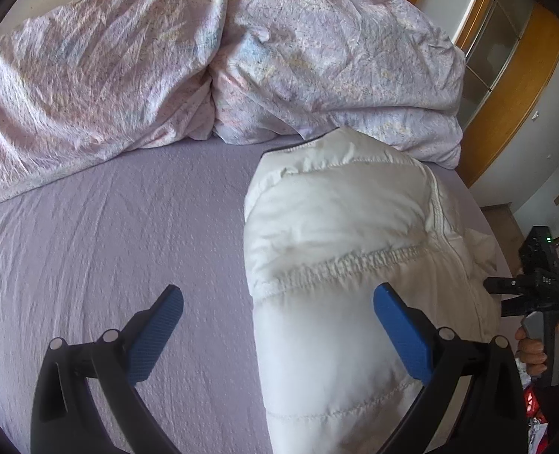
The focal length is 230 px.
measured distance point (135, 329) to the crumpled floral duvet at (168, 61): 30.7 cm.
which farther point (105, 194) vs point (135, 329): Point (105, 194).
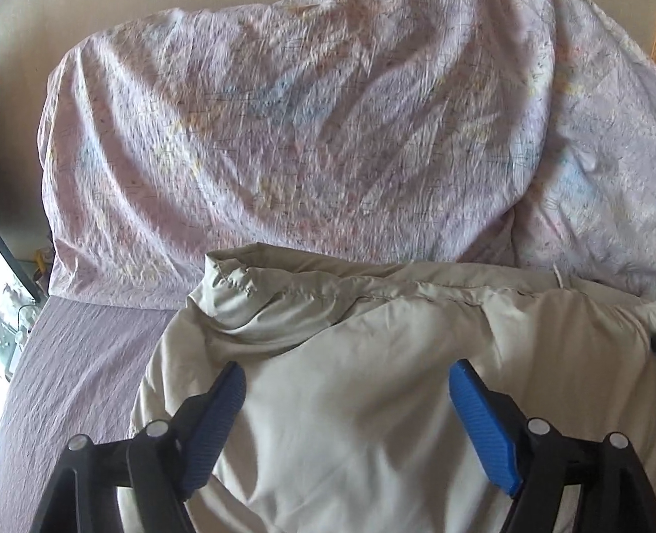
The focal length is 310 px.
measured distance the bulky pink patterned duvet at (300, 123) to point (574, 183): 25.6 cm.
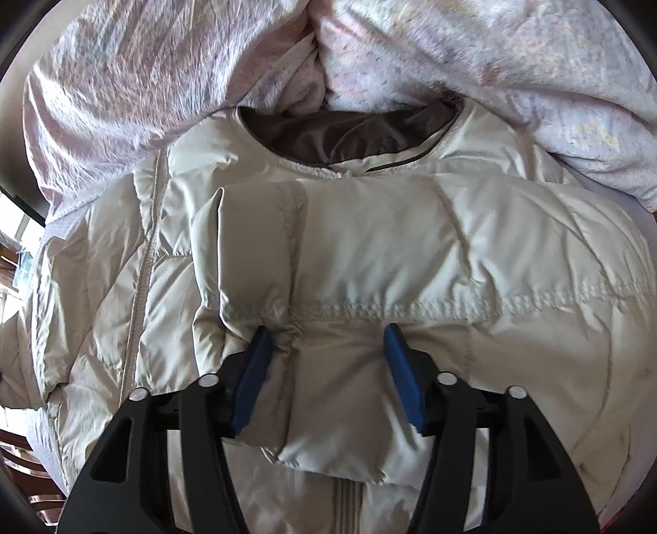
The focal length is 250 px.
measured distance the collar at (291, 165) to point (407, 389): 16.0 cm.
